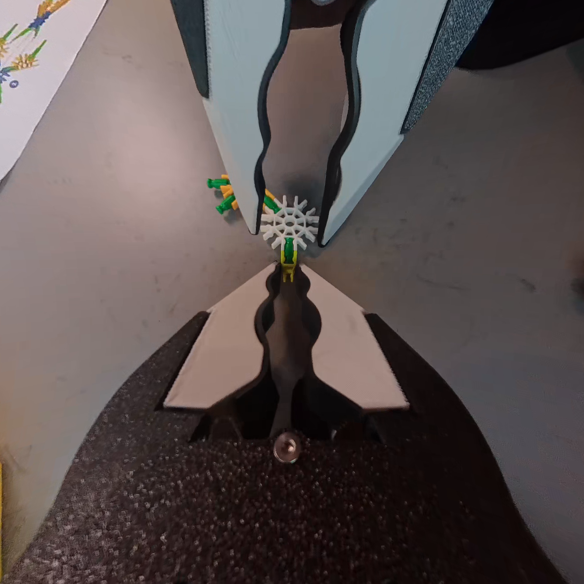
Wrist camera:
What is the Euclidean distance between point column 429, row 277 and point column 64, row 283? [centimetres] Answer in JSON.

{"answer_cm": 23.3}

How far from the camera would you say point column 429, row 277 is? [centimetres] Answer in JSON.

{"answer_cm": 15.6}

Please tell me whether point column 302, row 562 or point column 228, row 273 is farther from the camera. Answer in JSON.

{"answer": "point column 228, row 273"}

